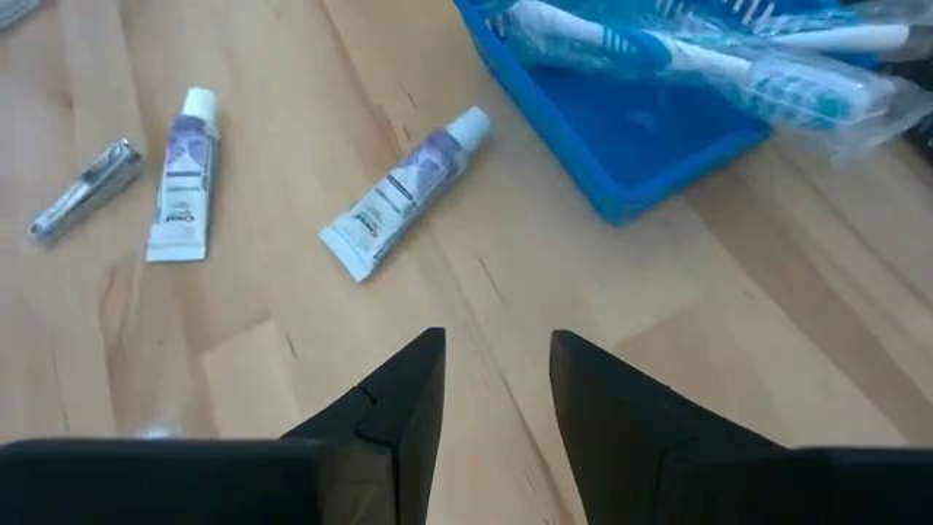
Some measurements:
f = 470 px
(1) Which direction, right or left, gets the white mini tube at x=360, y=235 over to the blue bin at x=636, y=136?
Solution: right
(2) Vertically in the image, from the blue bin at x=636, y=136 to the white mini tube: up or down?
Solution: down
